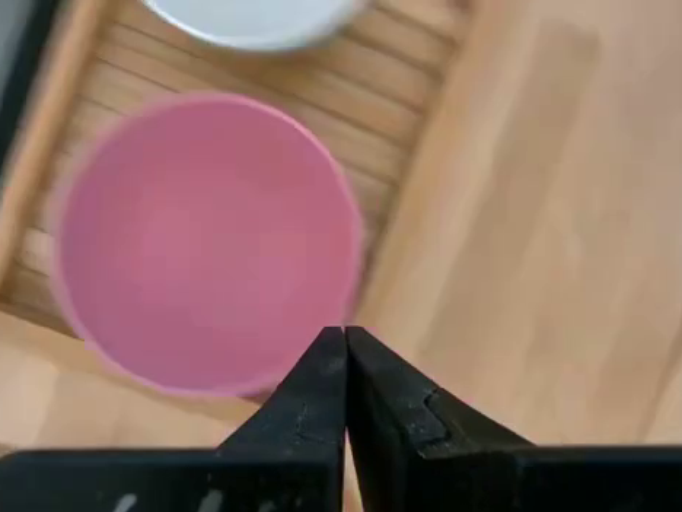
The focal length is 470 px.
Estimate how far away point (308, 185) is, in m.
0.263
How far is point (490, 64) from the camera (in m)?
0.334
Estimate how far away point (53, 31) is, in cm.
29.3
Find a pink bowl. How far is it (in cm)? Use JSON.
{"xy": [204, 239], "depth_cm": 27.2}
